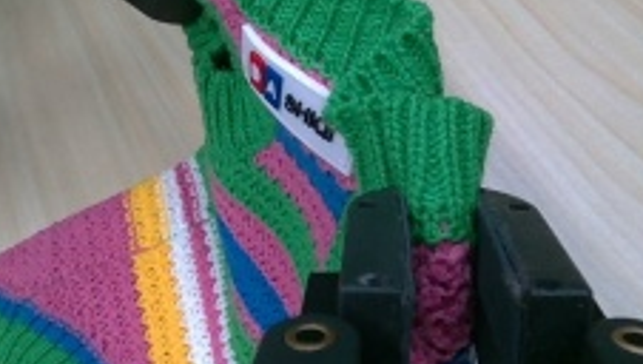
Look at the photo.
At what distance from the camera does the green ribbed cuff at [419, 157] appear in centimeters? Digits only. 9.7
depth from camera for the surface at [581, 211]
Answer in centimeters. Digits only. 21.5
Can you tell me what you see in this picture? I see a colourful striped knitted item lying on a pale wood-grain surface, with part of it between my black gripper fingers.
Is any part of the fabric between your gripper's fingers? Yes, part of it is.
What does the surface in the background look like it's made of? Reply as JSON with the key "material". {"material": "wood or wood-look laminate"}
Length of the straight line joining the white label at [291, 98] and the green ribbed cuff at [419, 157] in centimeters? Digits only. 3.9
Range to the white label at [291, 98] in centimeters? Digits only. 12.6
